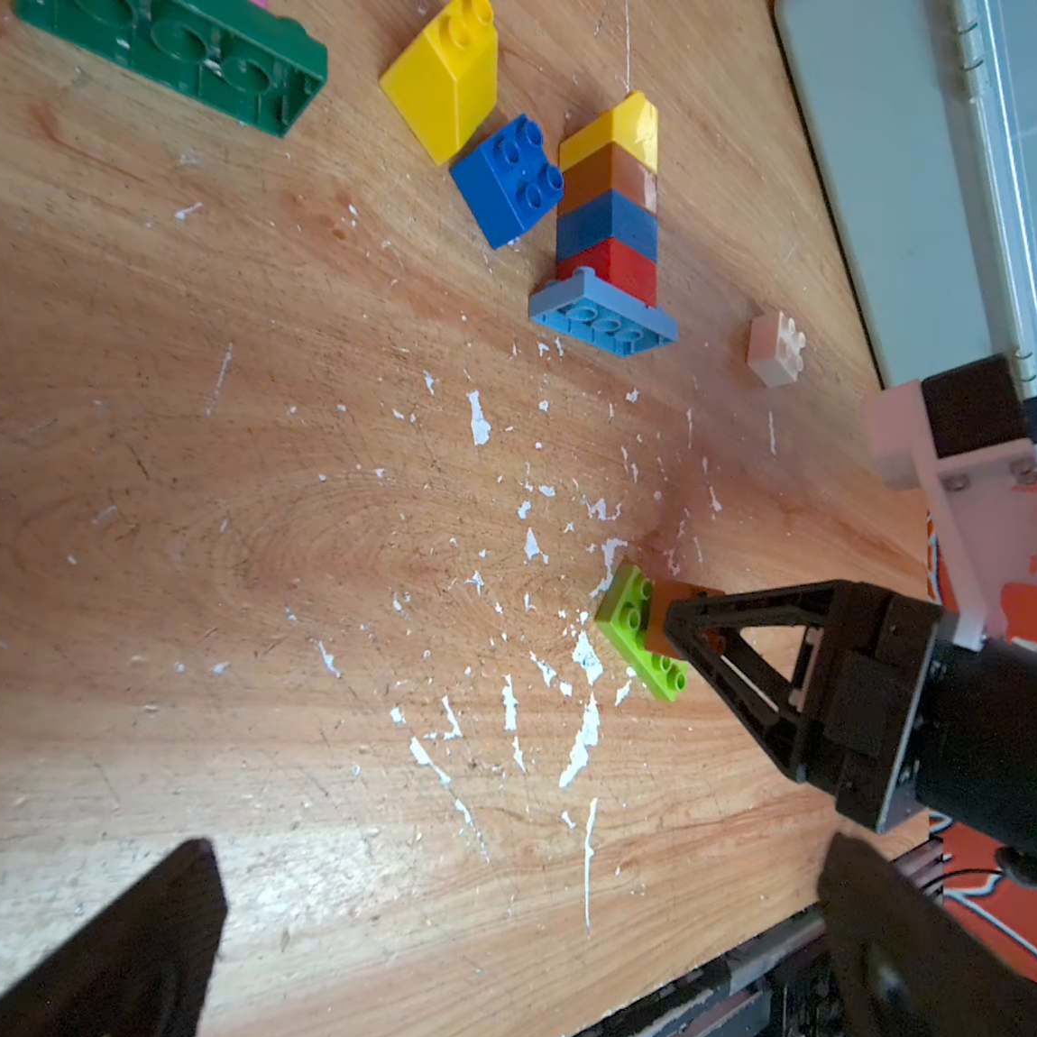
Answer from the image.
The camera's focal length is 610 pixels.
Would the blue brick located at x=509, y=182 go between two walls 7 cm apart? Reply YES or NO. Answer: YES
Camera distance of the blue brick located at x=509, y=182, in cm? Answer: 22.3
